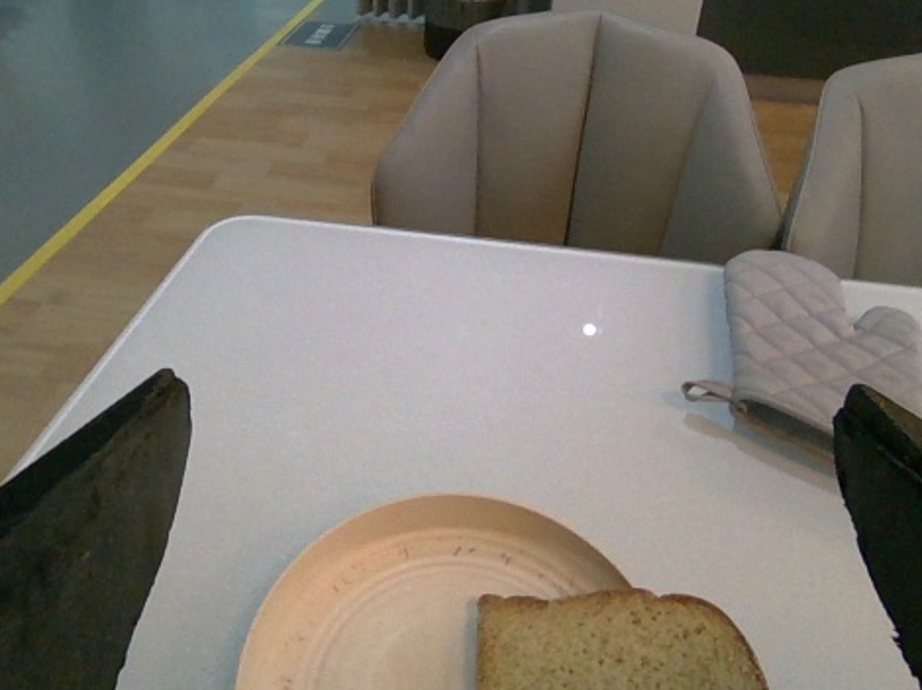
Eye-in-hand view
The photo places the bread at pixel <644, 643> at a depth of 39.0 centimetres.
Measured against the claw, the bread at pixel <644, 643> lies right.
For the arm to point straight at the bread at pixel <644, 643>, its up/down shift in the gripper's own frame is 30.2 centimetres down.
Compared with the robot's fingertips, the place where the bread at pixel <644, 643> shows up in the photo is lower.
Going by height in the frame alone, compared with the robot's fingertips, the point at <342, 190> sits higher.
